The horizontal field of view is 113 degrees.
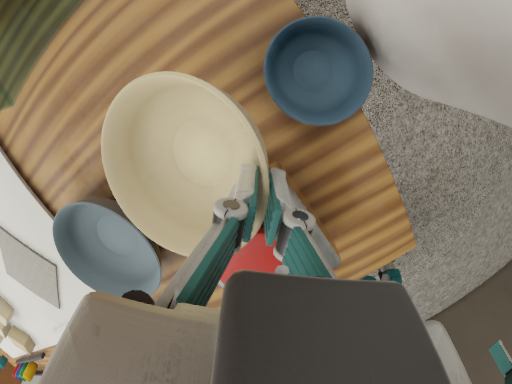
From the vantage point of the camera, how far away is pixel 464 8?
0.08 metres

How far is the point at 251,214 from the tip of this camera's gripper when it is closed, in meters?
0.04

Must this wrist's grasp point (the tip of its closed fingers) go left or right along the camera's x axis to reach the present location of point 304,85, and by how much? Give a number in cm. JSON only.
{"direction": "right", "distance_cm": 5.0}

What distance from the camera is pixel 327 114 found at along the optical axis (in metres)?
0.26

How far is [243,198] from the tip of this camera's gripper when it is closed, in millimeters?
39

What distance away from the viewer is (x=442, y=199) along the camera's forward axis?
119.3cm

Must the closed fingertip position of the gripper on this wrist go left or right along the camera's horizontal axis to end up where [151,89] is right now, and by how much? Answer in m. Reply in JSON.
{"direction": "left", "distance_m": 0.076}

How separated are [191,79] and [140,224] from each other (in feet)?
0.43

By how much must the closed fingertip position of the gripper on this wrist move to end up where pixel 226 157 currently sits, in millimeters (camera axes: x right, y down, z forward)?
(-27, -27, 32)

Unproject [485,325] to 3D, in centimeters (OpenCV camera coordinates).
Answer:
(186.1, 108.3, 131.0)

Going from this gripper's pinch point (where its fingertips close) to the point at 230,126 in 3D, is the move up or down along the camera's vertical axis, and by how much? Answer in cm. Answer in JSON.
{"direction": "up", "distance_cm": 4.8}

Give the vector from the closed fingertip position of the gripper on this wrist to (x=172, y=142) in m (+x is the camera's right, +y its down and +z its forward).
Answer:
(-0.075, -0.042, 0.041)

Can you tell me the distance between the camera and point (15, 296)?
467 mm

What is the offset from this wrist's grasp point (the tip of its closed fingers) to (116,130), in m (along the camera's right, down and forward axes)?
(-0.113, -0.048, 0.007)

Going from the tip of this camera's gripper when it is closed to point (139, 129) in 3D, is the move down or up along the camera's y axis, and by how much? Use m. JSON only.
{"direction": "up", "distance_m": 0.052}

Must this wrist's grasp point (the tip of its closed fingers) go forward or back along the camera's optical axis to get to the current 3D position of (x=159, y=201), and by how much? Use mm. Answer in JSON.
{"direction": "forward", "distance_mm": 51}

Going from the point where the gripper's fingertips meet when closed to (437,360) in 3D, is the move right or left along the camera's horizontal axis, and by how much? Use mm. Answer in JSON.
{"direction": "right", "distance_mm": 21}

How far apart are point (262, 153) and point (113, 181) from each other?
0.14m

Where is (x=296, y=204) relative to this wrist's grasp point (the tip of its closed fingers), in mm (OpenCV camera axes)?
(38, 13, 85)

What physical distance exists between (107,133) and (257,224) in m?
0.13
